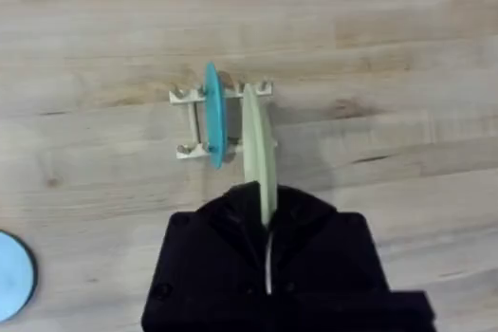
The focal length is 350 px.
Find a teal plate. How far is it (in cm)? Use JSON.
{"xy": [214, 88], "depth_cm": 34.0}
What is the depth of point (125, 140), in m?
0.43
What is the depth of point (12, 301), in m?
0.42
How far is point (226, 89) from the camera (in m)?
0.43
